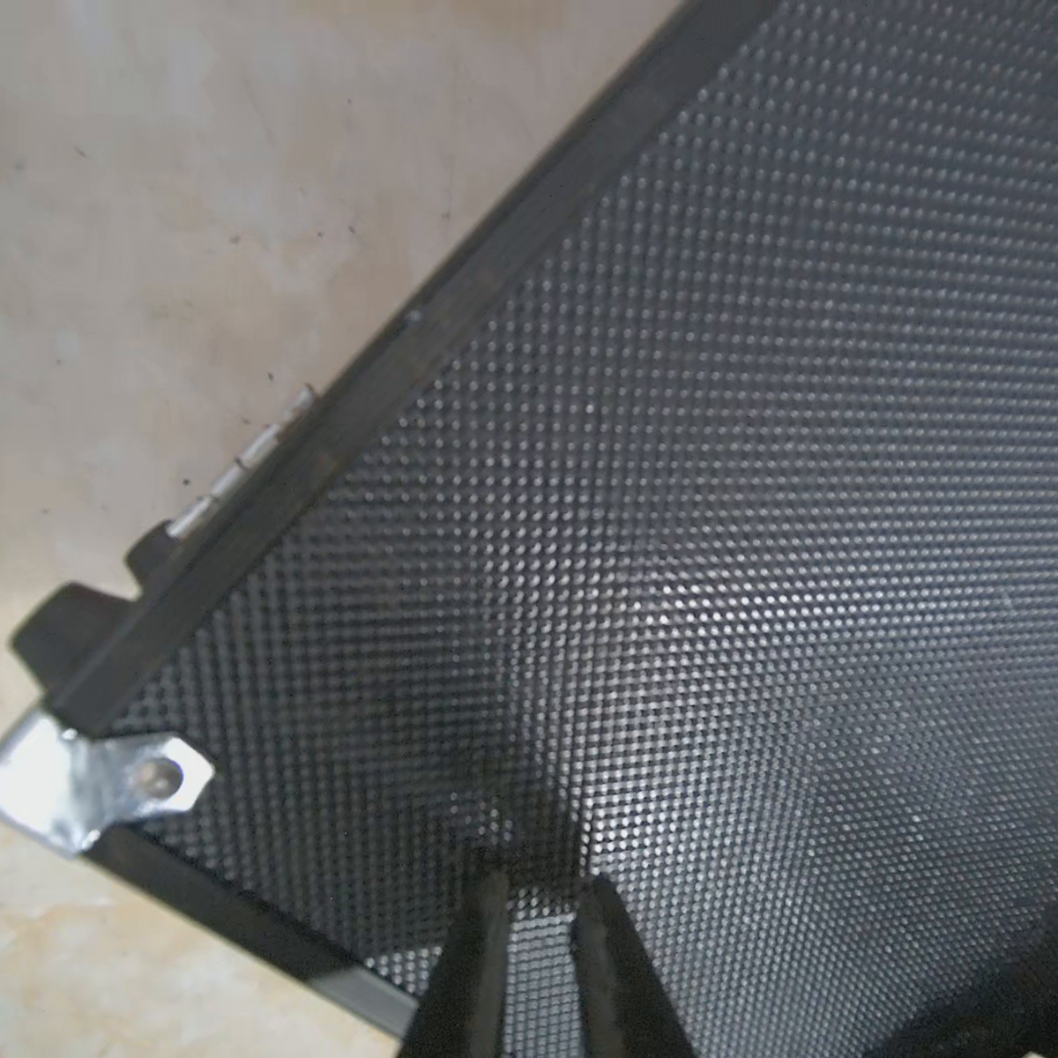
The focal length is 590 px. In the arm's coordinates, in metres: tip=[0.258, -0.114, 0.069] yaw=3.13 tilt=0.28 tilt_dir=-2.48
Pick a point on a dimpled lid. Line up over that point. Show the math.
Dimpled lid: at (853, 460)
Going straight down, the gripper lands at: (517, 877)
Gap right in the image ≈ 0.044 m
Gap up in the image ≈ 0.064 m
Image right, in the arm's axes = (cos(yaw), sin(yaw)) = (cos(3.13), sin(3.13)) = (-1.000, 0.012)
Image up, in the arm's axes = (-sin(yaw), cos(yaw)) = (-0.012, -1.000)
Move = gap right × image right + gap up × image up = 0.044 × (-1.000, 0.012) + 0.064 × (-0.012, -1.000) = (-0.045, -0.063) m
Goal = tip + move = (0.258, -0.114) + (-0.045, -0.063) = (0.213, -0.177) m
Length of the move = √((-0.045)² + (-0.063)²) = 0.077 m
Lined up before the move (within 0.02 m)? 0.077 ≥ 0.02, so no
